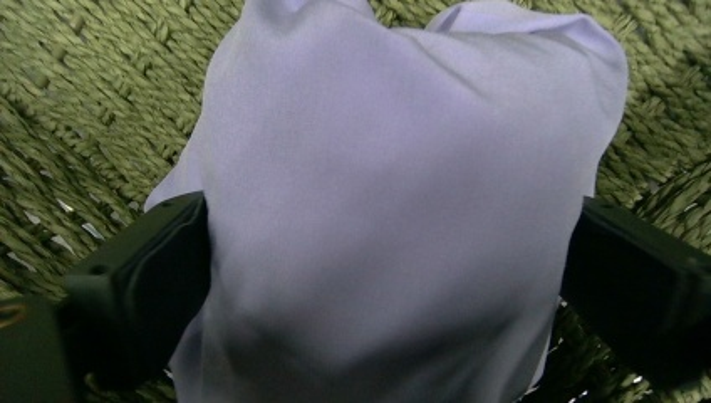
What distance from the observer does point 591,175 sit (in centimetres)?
8.2

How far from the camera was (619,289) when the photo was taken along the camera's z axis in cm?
6.9

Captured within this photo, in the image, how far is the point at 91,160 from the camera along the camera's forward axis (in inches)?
5.40

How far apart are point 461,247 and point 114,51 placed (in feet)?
0.42

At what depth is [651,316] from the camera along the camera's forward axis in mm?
63

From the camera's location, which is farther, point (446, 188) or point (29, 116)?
point (29, 116)

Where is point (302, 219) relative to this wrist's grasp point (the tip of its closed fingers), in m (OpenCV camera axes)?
(-0.021, -0.004, -0.038)

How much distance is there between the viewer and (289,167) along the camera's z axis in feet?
0.25

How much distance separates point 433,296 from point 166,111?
11.2 cm

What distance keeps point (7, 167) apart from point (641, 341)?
16.6 centimetres

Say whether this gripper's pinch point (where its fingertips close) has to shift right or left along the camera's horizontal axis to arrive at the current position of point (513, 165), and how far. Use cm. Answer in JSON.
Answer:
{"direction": "right", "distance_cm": 2.2}

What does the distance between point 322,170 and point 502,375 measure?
61 mm

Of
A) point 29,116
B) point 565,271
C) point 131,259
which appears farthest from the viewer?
point 29,116

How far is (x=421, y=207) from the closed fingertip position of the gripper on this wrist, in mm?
41

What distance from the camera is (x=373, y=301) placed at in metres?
0.07

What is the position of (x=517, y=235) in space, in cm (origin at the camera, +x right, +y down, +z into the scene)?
(3.4, 0.7, 7.5)

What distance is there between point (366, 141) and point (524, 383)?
67mm

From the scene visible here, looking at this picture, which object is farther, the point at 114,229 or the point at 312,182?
the point at 114,229

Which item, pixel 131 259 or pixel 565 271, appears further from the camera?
pixel 565 271

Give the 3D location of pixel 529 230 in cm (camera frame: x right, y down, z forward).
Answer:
(3.6, 0.6, 7.6)

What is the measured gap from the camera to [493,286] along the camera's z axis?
2.98 inches

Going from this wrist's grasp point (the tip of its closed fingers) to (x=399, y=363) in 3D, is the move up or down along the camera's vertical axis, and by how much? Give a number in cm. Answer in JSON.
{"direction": "down", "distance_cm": 2.7}

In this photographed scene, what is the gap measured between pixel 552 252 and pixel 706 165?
3.16 inches

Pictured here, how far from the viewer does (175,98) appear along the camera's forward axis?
0.13 m

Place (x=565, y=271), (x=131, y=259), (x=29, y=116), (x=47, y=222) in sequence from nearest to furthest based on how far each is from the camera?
(x=131, y=259) → (x=565, y=271) → (x=47, y=222) → (x=29, y=116)

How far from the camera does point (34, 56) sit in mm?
125

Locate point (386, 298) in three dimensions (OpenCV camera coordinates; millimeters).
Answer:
(6, 20, 75)
